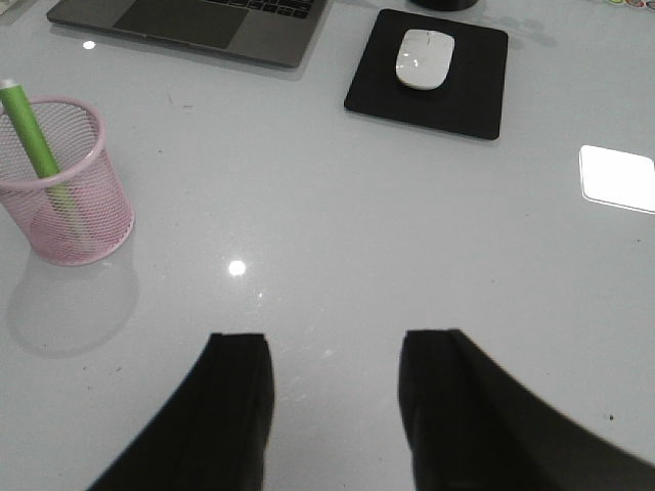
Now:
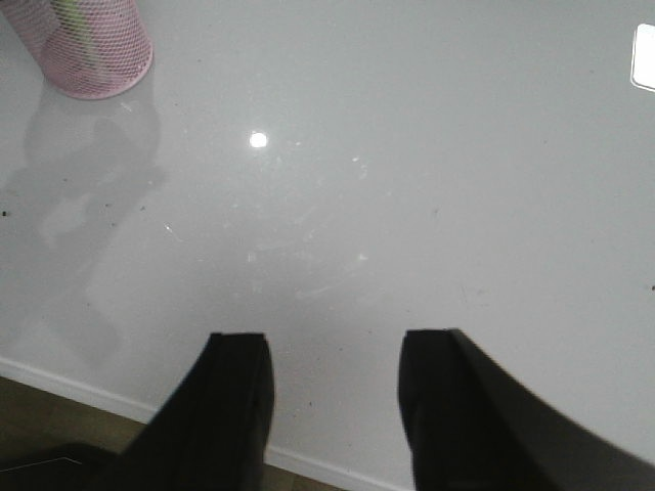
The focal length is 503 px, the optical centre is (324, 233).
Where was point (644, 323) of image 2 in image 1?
hidden
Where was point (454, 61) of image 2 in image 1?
[406, 210]
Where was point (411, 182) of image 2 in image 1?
[376, 323]
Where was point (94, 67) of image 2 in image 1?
[78, 235]
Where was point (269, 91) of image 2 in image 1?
[241, 246]
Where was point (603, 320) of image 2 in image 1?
hidden
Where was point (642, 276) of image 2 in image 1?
[602, 403]
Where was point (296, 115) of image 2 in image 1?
[266, 266]
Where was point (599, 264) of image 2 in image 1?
[560, 393]
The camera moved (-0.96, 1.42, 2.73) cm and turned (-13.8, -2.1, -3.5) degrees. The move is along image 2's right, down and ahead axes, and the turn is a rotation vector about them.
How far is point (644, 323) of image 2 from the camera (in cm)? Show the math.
Same point in image 1: hidden, so can't triangulate
Depth: about 32.4 cm
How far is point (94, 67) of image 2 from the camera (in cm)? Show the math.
Same point in image 1: (78, 235)
Lens distortion: small
With the camera's turn undone = (78, 235) rotated by (13.8, 2.1, 3.5) degrees = (97, 98)
Parallax in y = 98 - 67 = 31 px
Pixels from centre = 98 - 233 = -135 px
Depth = (focal length * move down - pixels from centre * move ahead) / parallax = (503 * 1.42 - (-135) * 2.73) / 31 = (714.26 - (-368.55)) / 31 = 1082.81 / 31 = 34.9 cm
